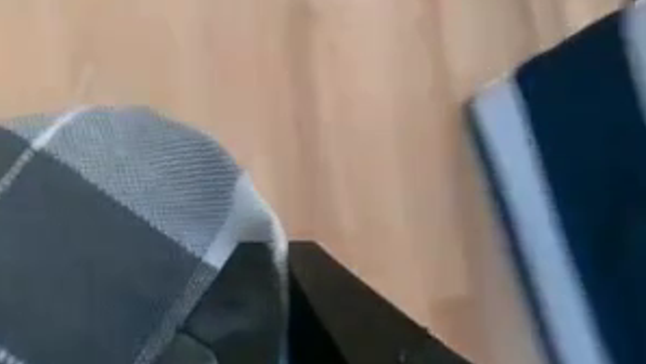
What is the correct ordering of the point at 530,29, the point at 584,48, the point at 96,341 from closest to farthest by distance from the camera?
the point at 96,341
the point at 584,48
the point at 530,29

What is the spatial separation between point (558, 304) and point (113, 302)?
0.32 meters

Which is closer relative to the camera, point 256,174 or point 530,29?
point 256,174

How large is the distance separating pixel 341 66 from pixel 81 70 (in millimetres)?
139

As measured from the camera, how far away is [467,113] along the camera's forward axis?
40.5 cm

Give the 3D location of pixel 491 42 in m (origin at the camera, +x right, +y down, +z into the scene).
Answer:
(0.100, -0.086, 0.446)

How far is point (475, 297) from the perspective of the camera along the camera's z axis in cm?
36.9

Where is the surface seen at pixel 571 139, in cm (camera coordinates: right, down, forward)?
(11.7, -2.1, 35.8)

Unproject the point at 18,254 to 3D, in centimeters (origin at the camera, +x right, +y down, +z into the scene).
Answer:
(-4.9, 1.2, 10.8)

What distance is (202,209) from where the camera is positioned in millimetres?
117

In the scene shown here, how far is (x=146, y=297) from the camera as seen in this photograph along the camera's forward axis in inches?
4.40

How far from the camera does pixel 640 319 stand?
354 mm

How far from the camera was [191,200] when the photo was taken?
0.12m

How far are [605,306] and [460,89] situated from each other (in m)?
0.13

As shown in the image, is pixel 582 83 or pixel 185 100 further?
pixel 582 83

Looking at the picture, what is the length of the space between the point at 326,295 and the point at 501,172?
1.057 feet

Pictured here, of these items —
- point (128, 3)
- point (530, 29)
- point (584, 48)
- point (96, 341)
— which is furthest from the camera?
point (530, 29)

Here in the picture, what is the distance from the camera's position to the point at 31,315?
10.7cm

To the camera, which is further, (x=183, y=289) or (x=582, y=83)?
(x=582, y=83)

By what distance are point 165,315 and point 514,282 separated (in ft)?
1.03

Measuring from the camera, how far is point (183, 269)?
114mm

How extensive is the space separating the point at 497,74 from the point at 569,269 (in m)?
0.13

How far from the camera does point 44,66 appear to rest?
22.2 cm
